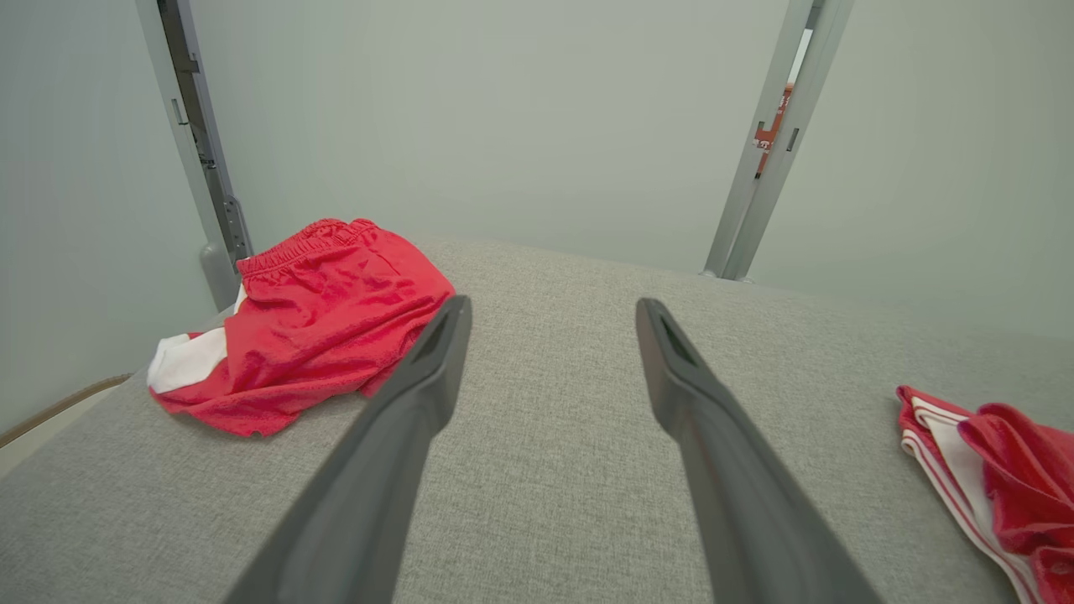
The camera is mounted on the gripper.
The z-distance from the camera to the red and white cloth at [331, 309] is 29cm.
